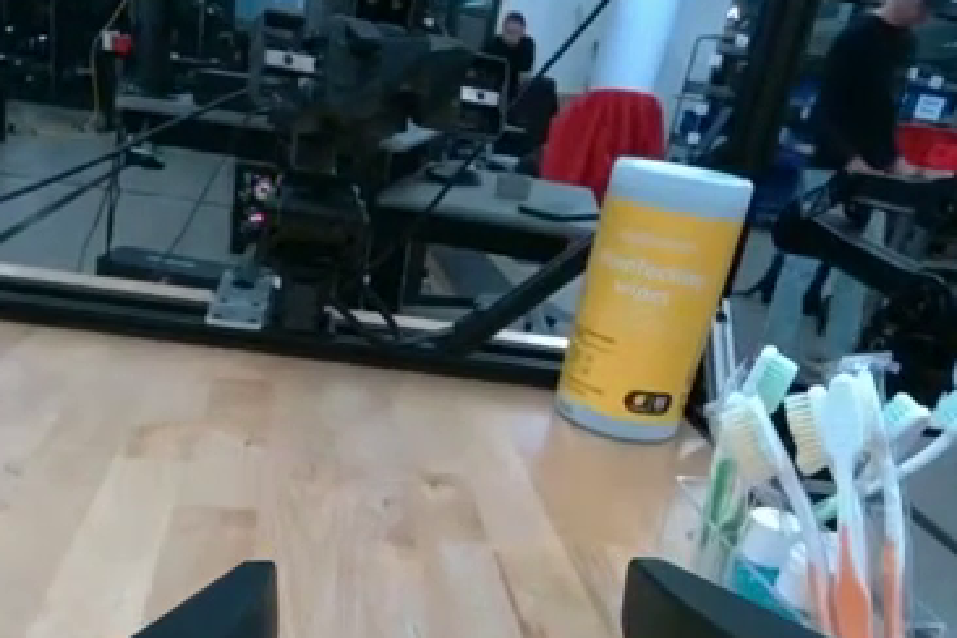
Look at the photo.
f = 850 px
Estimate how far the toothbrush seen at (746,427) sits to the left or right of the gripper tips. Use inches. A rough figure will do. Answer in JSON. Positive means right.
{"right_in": 5}
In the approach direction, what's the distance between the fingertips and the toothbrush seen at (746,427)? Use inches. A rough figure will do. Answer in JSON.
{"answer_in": 8}
